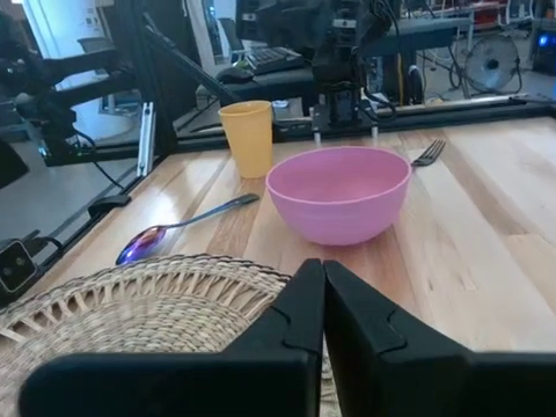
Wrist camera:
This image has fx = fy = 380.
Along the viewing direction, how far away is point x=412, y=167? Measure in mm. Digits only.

548

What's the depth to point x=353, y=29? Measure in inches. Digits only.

19.5

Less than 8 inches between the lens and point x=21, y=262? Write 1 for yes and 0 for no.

0

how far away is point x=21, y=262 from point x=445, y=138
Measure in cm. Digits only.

63.6

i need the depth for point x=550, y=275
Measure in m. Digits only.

0.309

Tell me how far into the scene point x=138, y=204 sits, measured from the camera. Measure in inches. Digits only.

22.7

